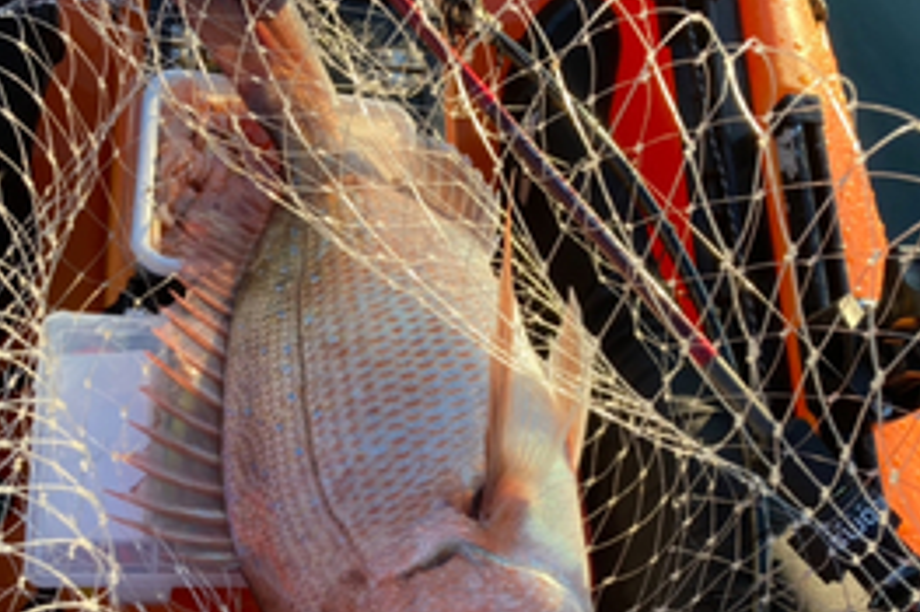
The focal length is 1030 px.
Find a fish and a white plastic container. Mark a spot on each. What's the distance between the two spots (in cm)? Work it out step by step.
Fish: pixel (376, 414), depth ≈ 62.6 cm
White plastic container: pixel (96, 463), depth ≈ 67.7 cm
Offset across the image ≈ 18.5 cm
Depth offset = 67.7 - 62.6 = 5.1 cm
Total distance = sqrt(offset across the image^2 + depth offset^2) = sqrt(18.5^2 + 5.1^2) = 19.2 cm
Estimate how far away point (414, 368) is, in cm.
63.6
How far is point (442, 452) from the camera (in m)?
0.615
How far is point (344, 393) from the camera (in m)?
0.635
